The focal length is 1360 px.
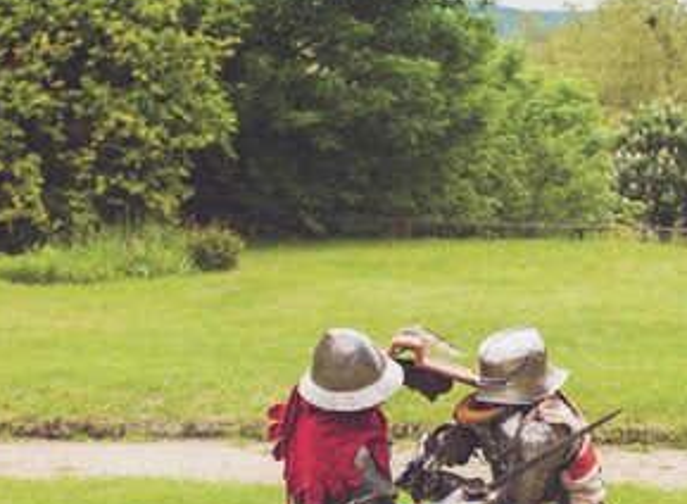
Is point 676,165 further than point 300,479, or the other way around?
point 676,165

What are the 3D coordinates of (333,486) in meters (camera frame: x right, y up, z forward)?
(-0.03, -0.81, 4.68)

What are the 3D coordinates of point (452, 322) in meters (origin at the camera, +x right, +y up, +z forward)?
(1.33, -0.85, 16.53)

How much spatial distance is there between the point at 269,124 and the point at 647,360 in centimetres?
1499

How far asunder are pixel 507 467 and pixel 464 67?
24.9 meters

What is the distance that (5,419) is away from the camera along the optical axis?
11.9m

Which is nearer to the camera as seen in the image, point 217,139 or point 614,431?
point 614,431

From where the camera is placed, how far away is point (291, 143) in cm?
2791

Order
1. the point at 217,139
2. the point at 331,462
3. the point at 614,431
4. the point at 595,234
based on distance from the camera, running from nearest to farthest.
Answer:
1. the point at 331,462
2. the point at 614,431
3. the point at 217,139
4. the point at 595,234

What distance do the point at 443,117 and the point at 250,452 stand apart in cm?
1812

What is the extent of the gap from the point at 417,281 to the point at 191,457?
403 inches

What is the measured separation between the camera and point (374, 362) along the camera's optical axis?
473 centimetres

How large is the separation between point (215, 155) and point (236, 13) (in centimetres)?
331

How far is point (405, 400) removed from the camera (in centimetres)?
1234

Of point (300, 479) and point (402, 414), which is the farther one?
point (402, 414)

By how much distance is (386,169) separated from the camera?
2884 centimetres

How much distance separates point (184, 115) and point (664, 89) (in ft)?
116

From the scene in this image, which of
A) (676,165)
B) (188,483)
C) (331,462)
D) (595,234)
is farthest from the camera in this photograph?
(676,165)

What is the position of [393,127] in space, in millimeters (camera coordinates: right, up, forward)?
(1002, 2461, 27318)

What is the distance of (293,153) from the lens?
2799 cm

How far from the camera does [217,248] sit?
2259 centimetres

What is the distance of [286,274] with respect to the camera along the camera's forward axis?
21725mm

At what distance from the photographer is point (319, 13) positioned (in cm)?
2678
